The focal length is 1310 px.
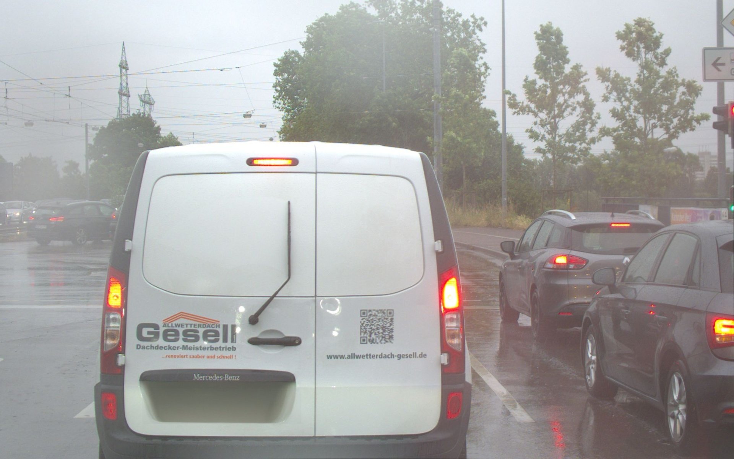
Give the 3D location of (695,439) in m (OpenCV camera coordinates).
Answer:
(1.96, 1.26, 7.74)

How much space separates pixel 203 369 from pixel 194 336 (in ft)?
0.49

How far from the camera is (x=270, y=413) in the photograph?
5742 mm

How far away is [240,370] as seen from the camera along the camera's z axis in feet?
18.7

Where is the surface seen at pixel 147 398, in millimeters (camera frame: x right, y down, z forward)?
(-953, 757, 5756)

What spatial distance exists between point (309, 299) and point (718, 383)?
279cm

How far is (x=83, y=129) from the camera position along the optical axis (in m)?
5.72

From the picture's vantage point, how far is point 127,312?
18.9 ft

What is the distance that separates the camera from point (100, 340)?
579cm

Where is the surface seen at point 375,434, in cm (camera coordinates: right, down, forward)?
(5, 91, 575)

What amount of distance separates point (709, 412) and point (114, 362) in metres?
3.45

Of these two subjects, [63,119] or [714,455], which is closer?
[63,119]

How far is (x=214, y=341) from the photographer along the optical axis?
18.9 feet

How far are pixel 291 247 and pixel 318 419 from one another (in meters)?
0.75

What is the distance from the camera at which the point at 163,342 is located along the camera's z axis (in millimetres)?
5840

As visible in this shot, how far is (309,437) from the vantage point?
572 cm

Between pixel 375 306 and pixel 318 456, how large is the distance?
0.70 metres

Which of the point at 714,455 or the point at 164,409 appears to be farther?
the point at 714,455

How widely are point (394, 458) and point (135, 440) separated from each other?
44.9 inches

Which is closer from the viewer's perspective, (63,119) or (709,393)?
(63,119)

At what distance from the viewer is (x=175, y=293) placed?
5.77 m
